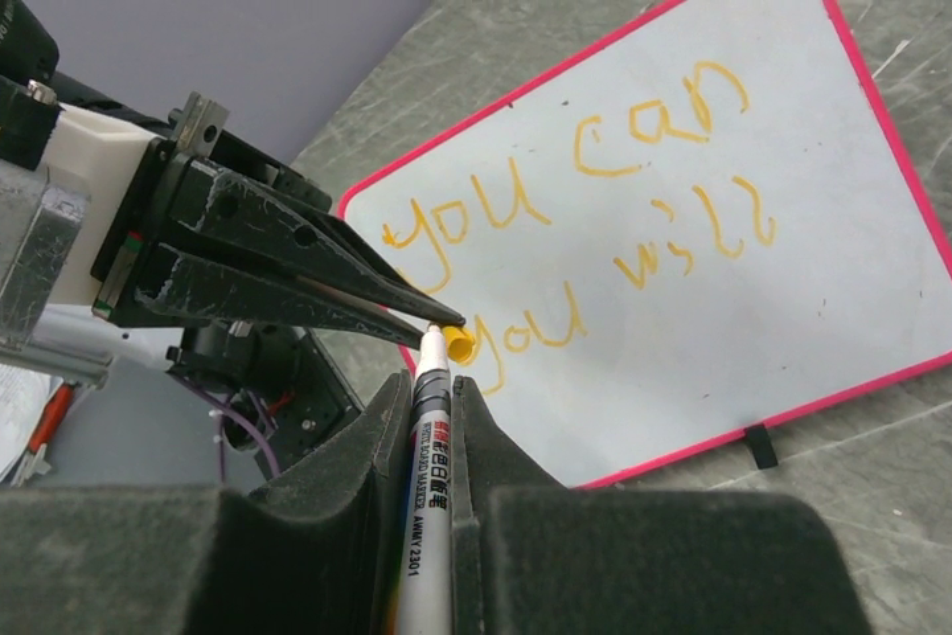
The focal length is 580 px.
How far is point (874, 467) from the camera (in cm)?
36.8
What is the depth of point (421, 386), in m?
0.140
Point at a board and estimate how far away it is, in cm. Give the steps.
Location: (665, 221)
Opposite edges: (566, 61), (741, 436)
Size in pixels = √((741 - 566)² + (436 - 61)²) = 414 px
True size ≈ 27.8 cm
Distance = focal length × true size / size in pixels = 580 × 27.8 / 414 = 38.9 cm
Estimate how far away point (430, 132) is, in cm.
66.6
